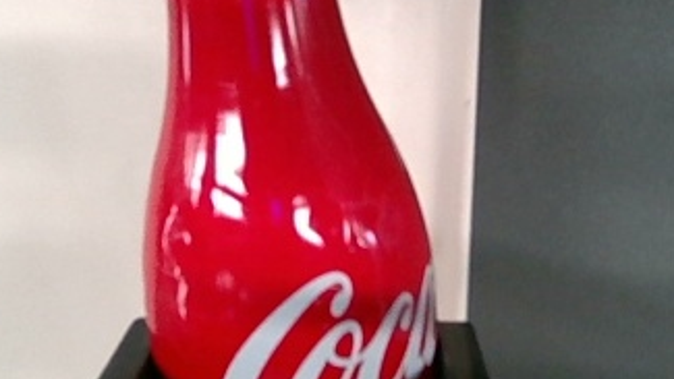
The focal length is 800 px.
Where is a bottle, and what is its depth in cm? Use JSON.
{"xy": [289, 293], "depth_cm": 10.9}
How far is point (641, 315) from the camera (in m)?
0.240
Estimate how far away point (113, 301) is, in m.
0.254
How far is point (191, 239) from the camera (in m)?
0.112
